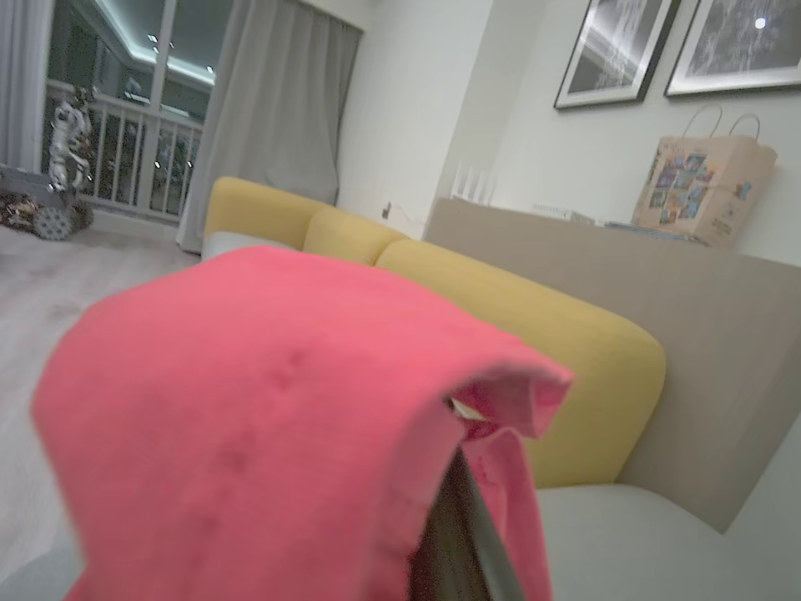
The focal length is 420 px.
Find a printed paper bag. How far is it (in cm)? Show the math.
Position in the image: (702, 189)
Edge pixels: (650, 170), (759, 198)
Span in pixels = √((759 − 650)² + (198 − 170)²) = 113 px
Actual span ≈ 29.4 cm
Distance = focal length × actual span / span in pixels = 420 × 29.4 / 113 = 109.3 cm
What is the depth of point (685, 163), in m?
1.189
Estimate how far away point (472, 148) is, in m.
2.041
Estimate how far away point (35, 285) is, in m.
1.862
